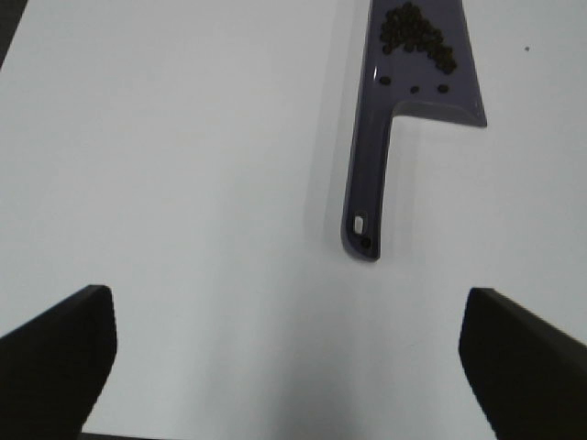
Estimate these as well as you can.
Operator: If I'm looking through this camera, how far away is the brush handle at (365,183)? Measure in centimeters. Round it. Leave out the unit.
Robot: 37
Operator: The brush handle at (365,183) — how wide is it in reality? Measure in centimeters. Round it. Leave out the unit.
Robot: 3
